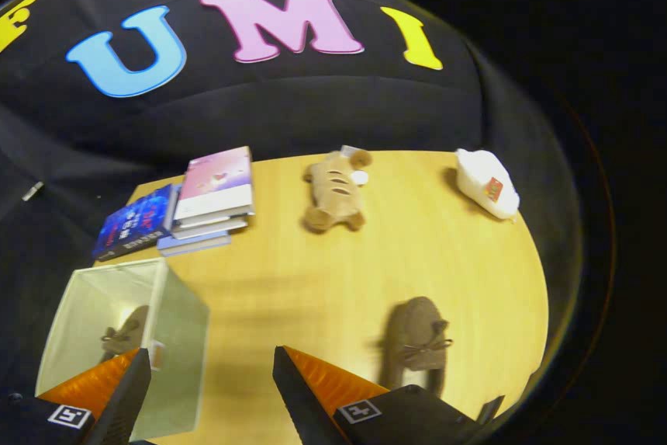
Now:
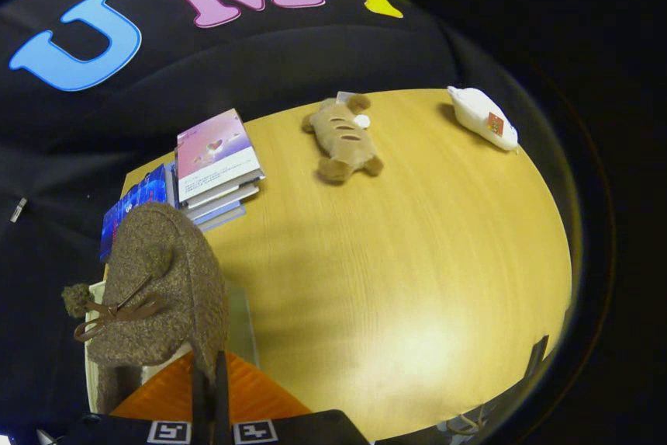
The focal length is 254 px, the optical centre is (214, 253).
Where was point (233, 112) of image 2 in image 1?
[245, 149]
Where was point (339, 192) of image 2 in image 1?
[317, 240]
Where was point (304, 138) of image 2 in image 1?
[301, 185]
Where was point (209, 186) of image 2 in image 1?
[203, 212]
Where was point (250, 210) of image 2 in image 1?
[234, 241]
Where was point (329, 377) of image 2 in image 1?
[261, 403]
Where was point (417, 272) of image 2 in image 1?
[370, 323]
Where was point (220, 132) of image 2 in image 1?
[228, 166]
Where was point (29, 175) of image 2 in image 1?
[52, 162]
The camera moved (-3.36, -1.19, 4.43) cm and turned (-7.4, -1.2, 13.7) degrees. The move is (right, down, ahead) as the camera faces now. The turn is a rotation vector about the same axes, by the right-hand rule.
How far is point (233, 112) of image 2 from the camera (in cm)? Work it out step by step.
Same point in image 1: (245, 149)
Lens distortion: too large to triangulate
Depth ~ 50.4 cm
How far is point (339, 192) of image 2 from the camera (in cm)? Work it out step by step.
Same point in image 1: (317, 240)
Lens distortion: too large to triangulate
Depth ~ 39.9 cm
